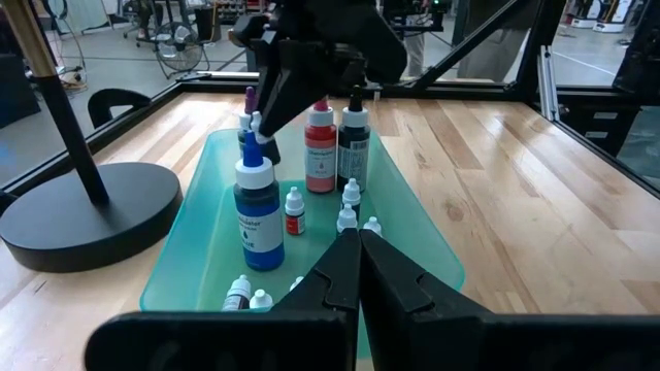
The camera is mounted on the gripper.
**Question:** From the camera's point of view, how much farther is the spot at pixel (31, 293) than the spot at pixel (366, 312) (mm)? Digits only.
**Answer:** 171

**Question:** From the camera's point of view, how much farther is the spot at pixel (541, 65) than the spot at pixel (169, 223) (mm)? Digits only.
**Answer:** 322

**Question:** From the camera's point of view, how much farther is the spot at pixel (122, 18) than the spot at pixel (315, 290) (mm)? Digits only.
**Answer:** 4367

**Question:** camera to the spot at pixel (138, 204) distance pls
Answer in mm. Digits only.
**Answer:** 321

